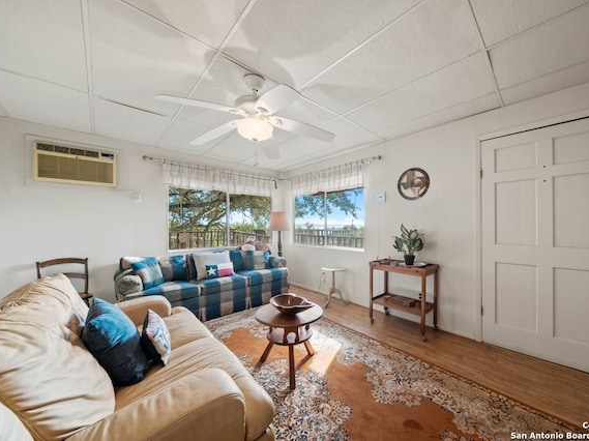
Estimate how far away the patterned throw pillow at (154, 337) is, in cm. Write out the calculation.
Edges: (155, 311), (155, 363)
True size ≈ 30.4 cm
Apparent size = 363 − 311 = 52 px
Focal length ≈ 240 px
Distance = focal length × true size / apparent size = 240 × 30.4 / 52 = 140.3 cm
